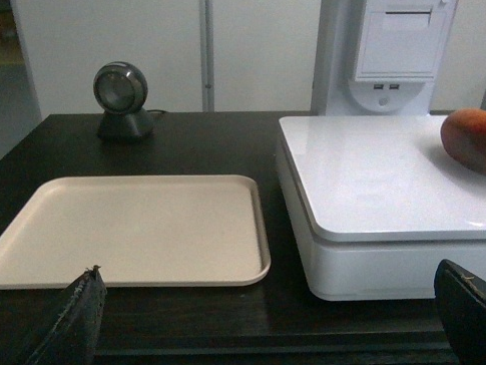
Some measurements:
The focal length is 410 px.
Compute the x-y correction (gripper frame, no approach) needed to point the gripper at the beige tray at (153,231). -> Left by 99 mm and down by 212 mm.
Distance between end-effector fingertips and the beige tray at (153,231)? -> Around 395 mm.
